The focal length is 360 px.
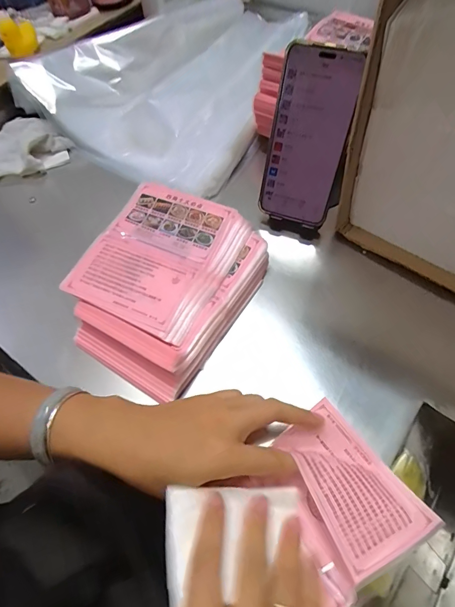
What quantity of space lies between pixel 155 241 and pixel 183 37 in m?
0.418

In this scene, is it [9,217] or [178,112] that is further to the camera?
[9,217]

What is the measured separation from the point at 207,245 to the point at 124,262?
0.281 feet

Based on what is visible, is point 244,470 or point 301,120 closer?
point 244,470

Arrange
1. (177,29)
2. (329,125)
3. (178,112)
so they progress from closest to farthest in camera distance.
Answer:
(329,125)
(178,112)
(177,29)

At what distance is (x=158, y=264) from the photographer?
35.6 cm

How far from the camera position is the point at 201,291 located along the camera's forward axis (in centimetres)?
34.3

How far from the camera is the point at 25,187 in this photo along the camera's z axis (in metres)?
0.522

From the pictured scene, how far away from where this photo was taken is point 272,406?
10.70 inches

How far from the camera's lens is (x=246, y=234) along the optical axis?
0.378 meters

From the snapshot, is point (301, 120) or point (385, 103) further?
point (301, 120)

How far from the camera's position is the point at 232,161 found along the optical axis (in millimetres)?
455

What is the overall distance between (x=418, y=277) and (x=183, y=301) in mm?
244

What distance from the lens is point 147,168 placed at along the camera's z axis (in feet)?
1.653

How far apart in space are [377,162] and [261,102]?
209mm

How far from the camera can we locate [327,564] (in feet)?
0.810

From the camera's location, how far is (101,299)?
341 mm

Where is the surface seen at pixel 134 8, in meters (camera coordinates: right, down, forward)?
(-0.154, -0.489, 0.594)

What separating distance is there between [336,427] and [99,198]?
480 millimetres

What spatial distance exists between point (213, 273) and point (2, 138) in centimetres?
37.6

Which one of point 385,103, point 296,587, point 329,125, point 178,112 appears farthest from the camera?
point 178,112

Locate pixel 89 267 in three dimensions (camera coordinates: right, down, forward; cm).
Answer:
(-13.7, -3.6, 35.6)

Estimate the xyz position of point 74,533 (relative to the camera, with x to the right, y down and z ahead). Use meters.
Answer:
(-0.149, 0.223, 0.347)
